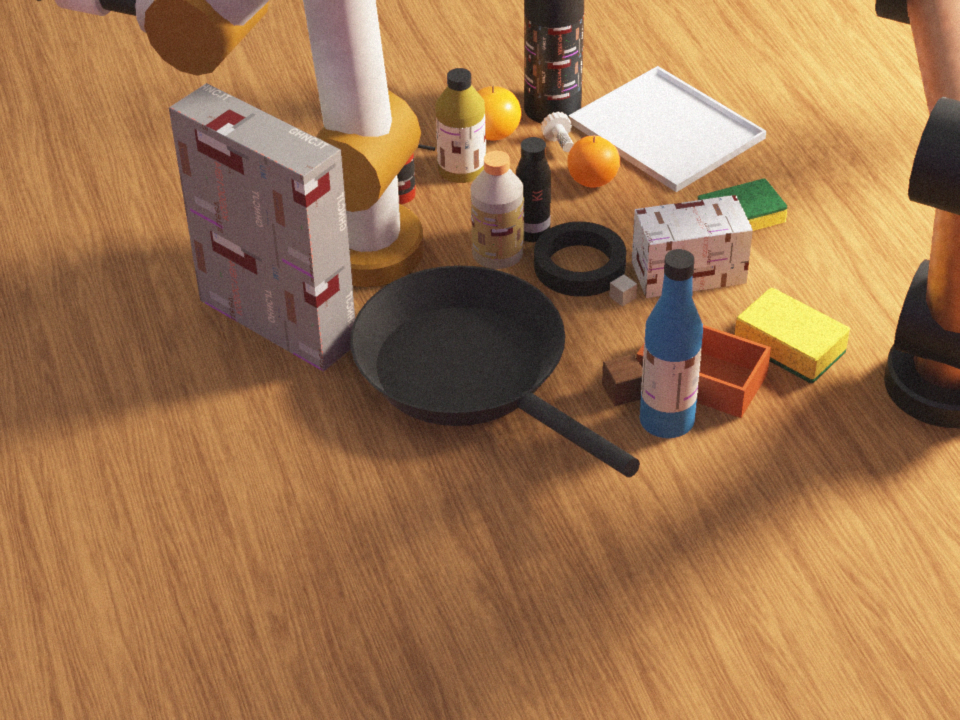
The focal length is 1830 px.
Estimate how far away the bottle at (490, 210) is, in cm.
215.3
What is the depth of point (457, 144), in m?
2.272
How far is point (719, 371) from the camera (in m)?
2.058
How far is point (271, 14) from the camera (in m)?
2.596
